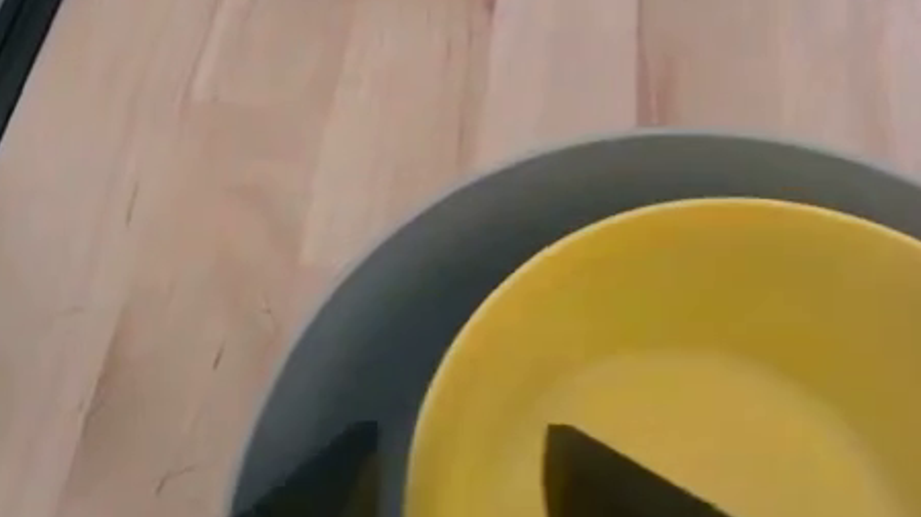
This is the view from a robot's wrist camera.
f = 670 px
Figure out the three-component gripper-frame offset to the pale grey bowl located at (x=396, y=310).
Left 13 millimeters, up 18 millimeters, forward 17 millimeters

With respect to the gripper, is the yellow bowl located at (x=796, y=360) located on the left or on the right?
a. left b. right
b

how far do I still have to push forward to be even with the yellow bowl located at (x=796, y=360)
13 millimeters

